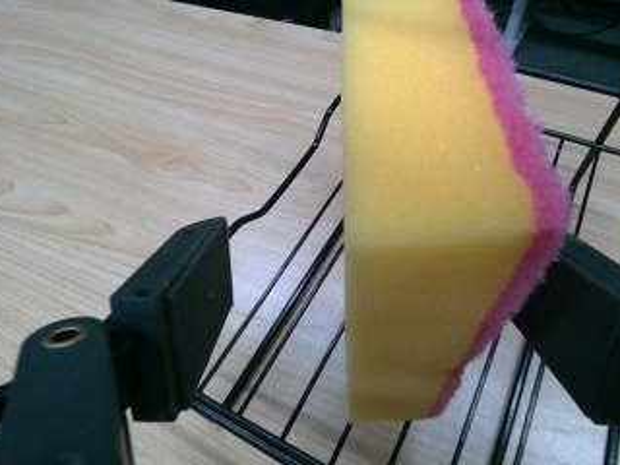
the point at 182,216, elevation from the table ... 0 millimeters
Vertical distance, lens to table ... 188 millimeters
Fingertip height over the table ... 93 millimeters
